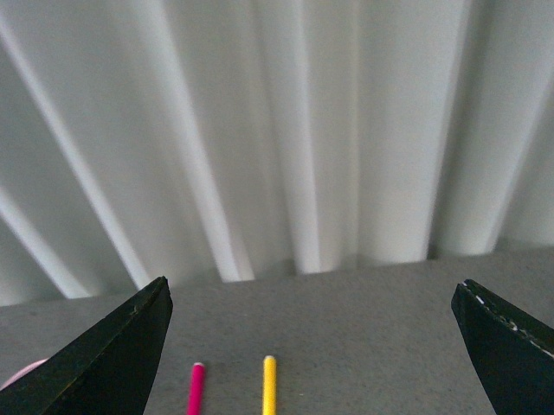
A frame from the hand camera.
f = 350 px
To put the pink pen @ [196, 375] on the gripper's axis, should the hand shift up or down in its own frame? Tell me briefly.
Move the gripper down.
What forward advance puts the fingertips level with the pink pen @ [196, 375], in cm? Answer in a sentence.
Along where the gripper points, the separation between its tips and the pink pen @ [196, 375] is 22.2 cm.
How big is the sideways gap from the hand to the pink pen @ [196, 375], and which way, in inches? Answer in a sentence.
The lateral offset of the pink pen @ [196, 375] from the gripper fingertips is 4.7 in to the left.
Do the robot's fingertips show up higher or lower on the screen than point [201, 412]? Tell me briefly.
The robot's fingertips are higher in the camera image.
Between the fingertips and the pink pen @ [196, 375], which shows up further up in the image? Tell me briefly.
In the image, the fingertips appear further up.
